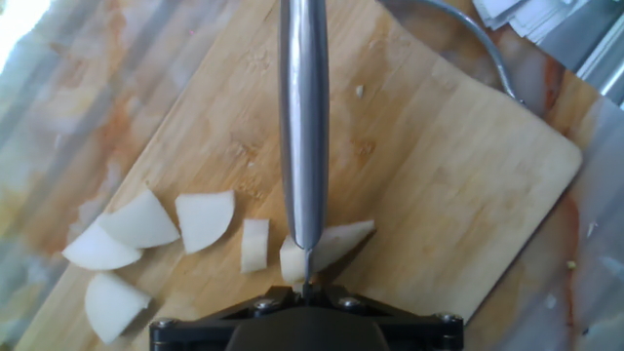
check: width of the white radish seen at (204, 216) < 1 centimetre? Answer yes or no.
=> no
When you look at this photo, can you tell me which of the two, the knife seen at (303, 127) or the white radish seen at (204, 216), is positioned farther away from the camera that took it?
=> the white radish
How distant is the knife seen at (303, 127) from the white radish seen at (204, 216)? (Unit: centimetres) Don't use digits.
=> fourteen centimetres
